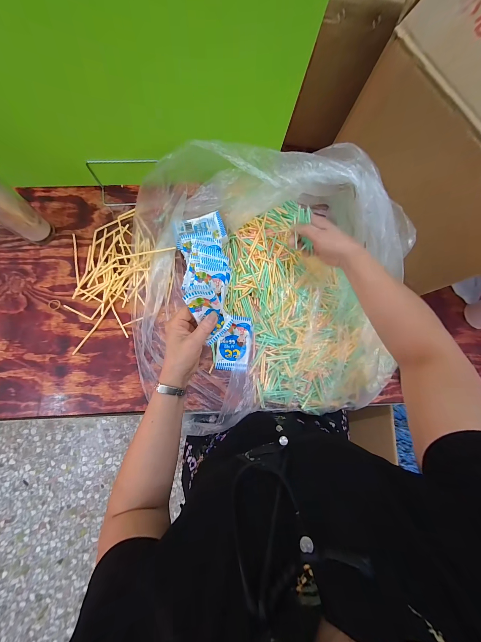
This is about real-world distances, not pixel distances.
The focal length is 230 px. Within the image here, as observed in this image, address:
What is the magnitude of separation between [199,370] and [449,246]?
0.520m

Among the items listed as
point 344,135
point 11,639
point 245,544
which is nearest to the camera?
point 245,544

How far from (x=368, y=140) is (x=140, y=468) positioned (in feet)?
2.173

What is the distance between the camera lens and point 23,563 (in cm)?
90.3

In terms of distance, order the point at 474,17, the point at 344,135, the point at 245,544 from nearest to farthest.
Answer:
the point at 245,544 → the point at 474,17 → the point at 344,135

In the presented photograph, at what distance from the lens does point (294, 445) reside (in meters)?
0.295

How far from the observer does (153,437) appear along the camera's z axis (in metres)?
0.336

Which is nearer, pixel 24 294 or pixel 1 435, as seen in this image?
pixel 24 294

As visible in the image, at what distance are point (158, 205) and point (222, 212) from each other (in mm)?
136

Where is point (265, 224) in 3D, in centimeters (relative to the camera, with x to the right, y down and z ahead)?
(5.6, -21.4, 51.6)

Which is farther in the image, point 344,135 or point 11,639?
point 11,639

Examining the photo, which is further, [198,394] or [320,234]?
[198,394]

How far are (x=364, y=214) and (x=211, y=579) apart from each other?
18.71 inches

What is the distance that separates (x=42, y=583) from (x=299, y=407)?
1306 mm

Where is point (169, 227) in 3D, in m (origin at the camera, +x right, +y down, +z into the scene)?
(-0.153, -0.200, 0.500)

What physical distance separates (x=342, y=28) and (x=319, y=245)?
361 mm

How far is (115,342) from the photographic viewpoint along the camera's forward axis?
0.482 metres

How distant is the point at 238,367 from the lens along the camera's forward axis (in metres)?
0.459

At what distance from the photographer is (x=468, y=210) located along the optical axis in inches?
14.52

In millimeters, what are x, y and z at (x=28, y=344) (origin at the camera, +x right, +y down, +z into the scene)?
(-421, 46, 462)

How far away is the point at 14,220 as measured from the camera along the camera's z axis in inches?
16.58

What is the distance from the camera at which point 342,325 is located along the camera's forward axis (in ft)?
1.525

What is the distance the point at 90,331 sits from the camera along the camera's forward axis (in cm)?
47.6
